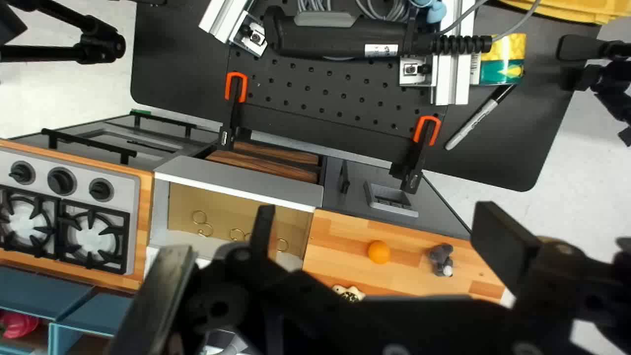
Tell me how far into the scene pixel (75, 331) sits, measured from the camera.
70.6cm

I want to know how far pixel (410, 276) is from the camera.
72.1cm

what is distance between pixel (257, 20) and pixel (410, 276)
54.3cm

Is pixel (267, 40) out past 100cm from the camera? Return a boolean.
false

